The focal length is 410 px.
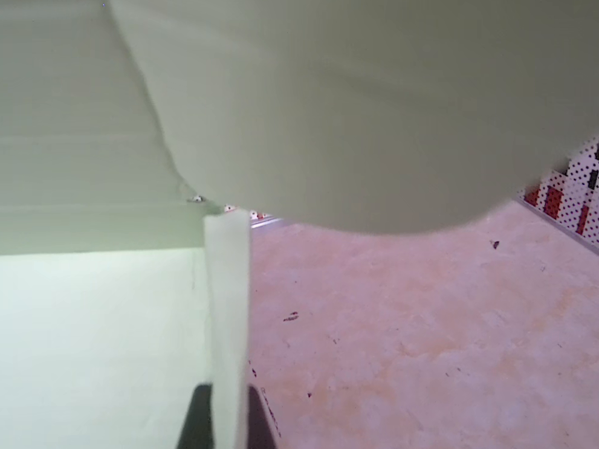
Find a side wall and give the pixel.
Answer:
(226, 304)

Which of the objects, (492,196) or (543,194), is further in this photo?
(543,194)

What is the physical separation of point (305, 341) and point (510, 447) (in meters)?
0.159

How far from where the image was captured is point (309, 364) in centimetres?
38.6

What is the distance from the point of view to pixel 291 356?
0.392 meters

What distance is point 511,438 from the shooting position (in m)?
0.336

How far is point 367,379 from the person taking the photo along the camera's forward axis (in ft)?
1.222

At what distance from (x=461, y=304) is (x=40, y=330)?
1.277ft

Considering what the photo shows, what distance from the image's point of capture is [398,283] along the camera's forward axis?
0.455m

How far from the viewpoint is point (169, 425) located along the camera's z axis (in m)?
0.105

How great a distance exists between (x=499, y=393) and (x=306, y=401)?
144 mm

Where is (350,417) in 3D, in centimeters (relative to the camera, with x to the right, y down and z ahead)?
(3.4, 13.9, 34.8)

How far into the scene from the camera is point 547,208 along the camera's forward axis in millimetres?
599

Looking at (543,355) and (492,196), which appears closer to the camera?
(492,196)

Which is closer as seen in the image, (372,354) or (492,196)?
(492,196)

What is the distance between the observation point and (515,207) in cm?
53.4

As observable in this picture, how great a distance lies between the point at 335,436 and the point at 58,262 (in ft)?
0.898

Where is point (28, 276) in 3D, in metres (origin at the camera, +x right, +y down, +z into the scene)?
(-0.087, 0.016, 0.119)
